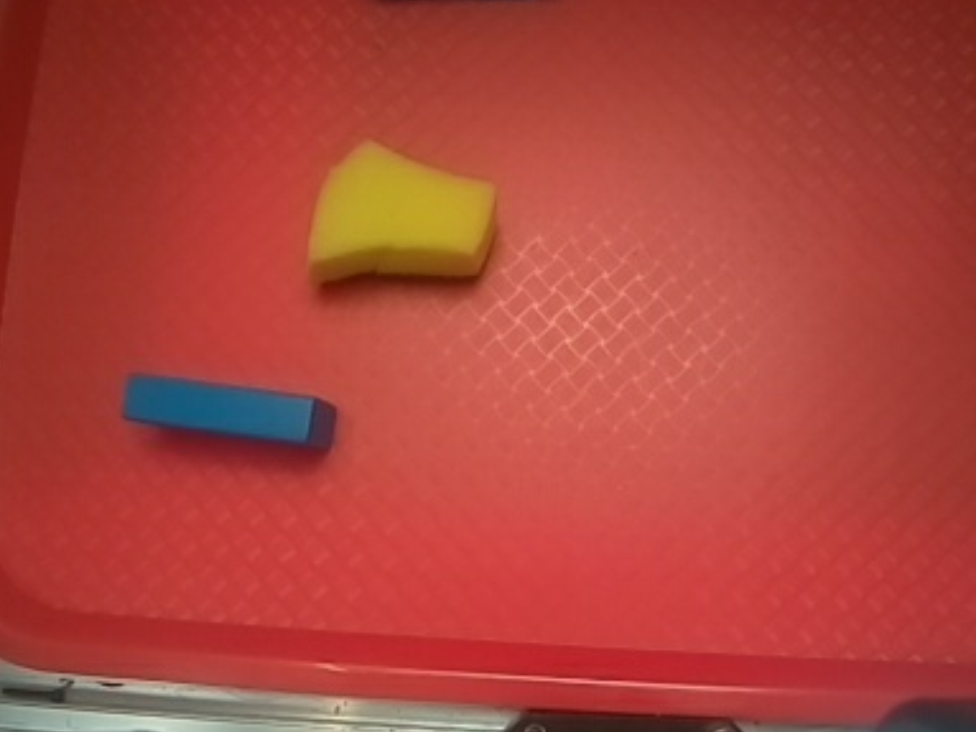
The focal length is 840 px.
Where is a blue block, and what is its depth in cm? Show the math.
Location: (154, 401)
Edges: (127, 397), (334, 425)
Apparent size = √((334 - 127)² + (425 - 397)²) = 209 px
Physical size ≈ 6.6 cm
Depth = focal length × physical size / apparent size = 840 × 6.6 / 209 = 26.5 cm
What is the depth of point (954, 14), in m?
0.299
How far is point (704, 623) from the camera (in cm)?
28.4
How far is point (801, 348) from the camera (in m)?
0.290
